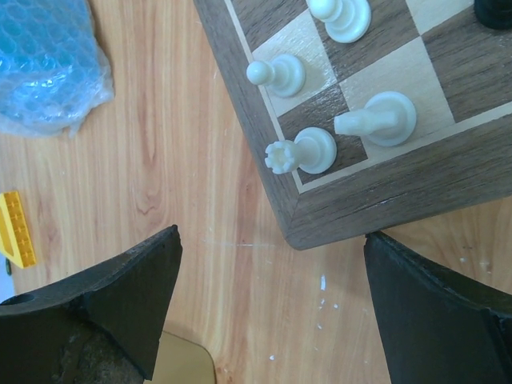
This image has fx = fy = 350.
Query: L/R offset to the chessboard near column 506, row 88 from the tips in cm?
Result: right: 6.6 cm
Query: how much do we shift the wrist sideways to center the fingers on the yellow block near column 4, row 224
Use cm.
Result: left: 34.6 cm
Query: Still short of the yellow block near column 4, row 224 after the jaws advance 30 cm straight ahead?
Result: no
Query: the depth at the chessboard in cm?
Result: approx. 9.6 cm
